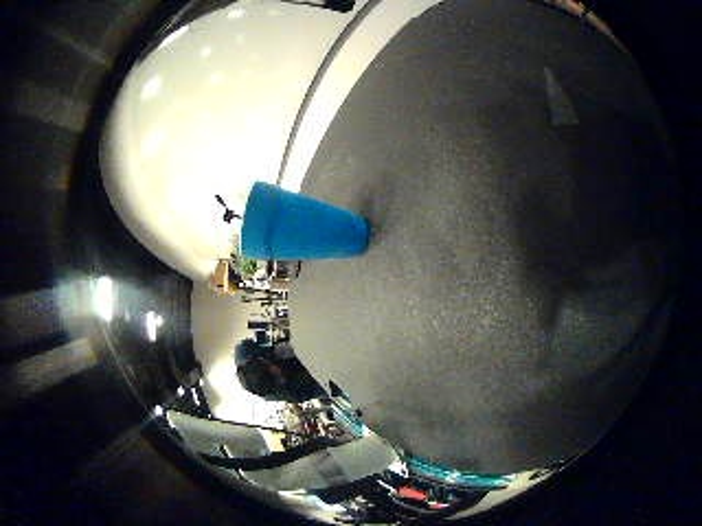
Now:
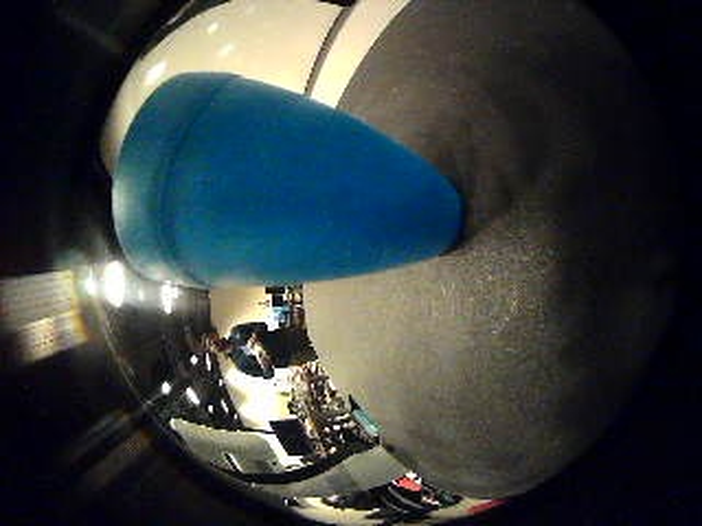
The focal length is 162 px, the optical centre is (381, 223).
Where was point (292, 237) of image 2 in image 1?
[298, 237]
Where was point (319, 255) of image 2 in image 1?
[305, 243]
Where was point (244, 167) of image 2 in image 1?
[288, 221]
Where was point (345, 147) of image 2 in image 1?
[311, 214]
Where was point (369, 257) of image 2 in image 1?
[320, 246]
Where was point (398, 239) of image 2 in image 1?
[330, 241]
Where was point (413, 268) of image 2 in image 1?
[353, 264]
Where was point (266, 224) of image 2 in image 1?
[293, 234]
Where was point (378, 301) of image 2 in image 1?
[339, 290]
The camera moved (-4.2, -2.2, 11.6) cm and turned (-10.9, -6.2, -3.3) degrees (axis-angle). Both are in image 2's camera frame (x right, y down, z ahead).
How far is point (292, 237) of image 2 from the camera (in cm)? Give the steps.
Same point in image 1: (298, 237)
Lens distortion: too large to triangulate
Estimated depth ≈ 3.4 cm
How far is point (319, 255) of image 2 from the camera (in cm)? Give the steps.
Same point in image 1: (305, 243)
Lens distortion: small
Corrected for the turn = (305, 243) rotated by (10.9, 6.2, 3.3) degrees = (326, 208)
Parallax in y = 208 - 255 = -47 px
Pixels from centre = 208 - 223 = -15 px
Depth = (focal length * move down - pixels from centre * move ahead) / parallax = (162 * (-2.2) - (-15) * 11.6) / (-47) = (-356.4 - (-174)) / (-47) = -182.4 / (-47) = 3.9 cm
